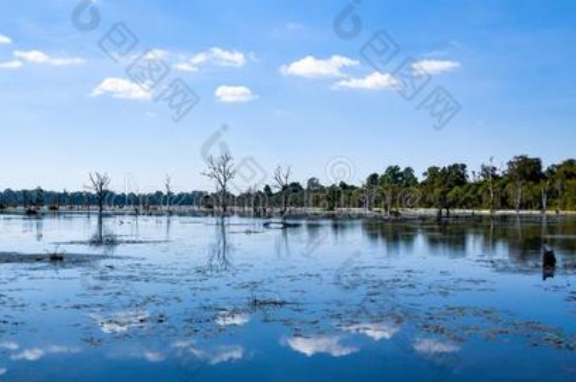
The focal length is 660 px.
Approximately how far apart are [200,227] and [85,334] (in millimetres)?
52563

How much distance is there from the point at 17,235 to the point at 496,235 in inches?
1344

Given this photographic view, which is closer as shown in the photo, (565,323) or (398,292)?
(565,323)

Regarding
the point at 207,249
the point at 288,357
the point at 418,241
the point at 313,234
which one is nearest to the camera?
the point at 288,357

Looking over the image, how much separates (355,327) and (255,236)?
112 feet

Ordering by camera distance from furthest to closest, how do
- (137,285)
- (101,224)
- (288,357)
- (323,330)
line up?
(101,224) > (137,285) > (323,330) > (288,357)

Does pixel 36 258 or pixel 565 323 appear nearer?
pixel 565 323

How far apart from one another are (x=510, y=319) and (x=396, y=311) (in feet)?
8.26

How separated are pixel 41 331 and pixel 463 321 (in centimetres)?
896

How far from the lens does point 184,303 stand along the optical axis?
55.1ft

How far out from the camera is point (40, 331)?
13.2 m

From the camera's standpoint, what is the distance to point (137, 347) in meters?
12.0

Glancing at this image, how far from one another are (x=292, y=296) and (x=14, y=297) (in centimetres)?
743

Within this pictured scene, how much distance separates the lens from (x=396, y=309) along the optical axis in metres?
16.3

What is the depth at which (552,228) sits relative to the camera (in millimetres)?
60342

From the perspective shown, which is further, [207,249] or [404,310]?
[207,249]

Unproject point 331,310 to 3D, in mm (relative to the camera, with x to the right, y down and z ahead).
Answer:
(1051, 2884, 16083)

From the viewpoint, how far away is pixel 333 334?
1332 centimetres

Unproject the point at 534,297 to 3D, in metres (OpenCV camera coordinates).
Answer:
(6.69, 2.91, 18.38)

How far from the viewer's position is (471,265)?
27143 millimetres

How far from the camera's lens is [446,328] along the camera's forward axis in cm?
1400

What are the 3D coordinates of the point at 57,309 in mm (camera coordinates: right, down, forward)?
(-5564, 2855, 15821)

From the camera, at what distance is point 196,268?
25.5 meters
